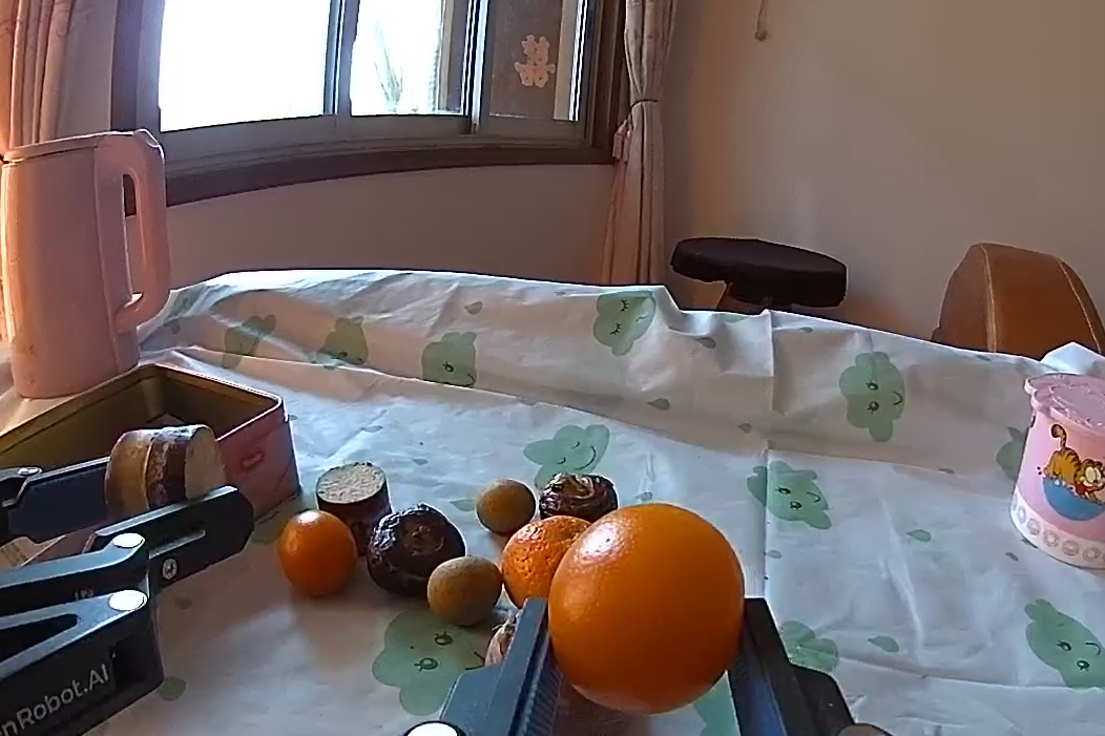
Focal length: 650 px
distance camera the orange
Estimated at 100 mm.
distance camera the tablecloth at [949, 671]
Estimated at 226 mm.
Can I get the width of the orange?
Maybe 33 mm.
